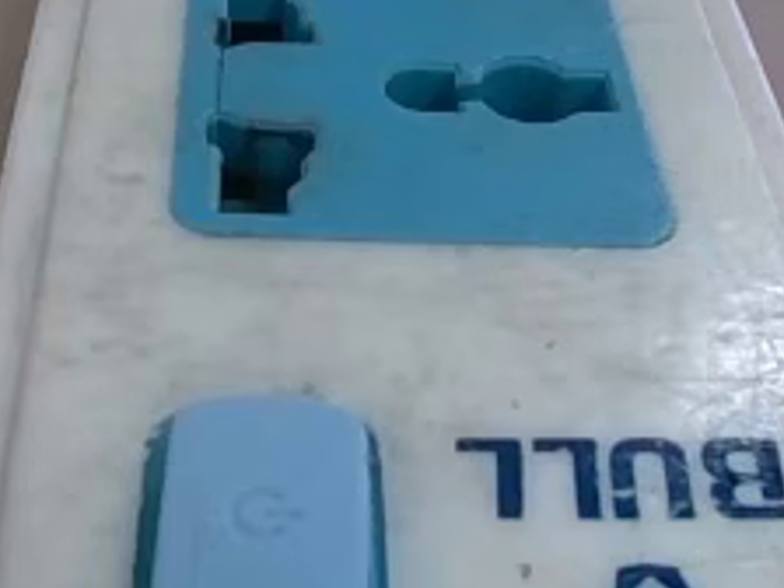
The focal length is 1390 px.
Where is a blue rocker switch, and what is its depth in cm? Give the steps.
Location: (264, 519)
Edges: (141, 568), (379, 568)
Size in pixels = 379 − 141 = 238 px
Real size ≈ 1.2 cm
Distance = focal length × real size ÷ size in pixels = 1390 × 1.2 ÷ 238 = 7.0 cm
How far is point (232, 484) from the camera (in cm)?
7.2
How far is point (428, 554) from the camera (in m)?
0.073
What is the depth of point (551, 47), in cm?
10.5
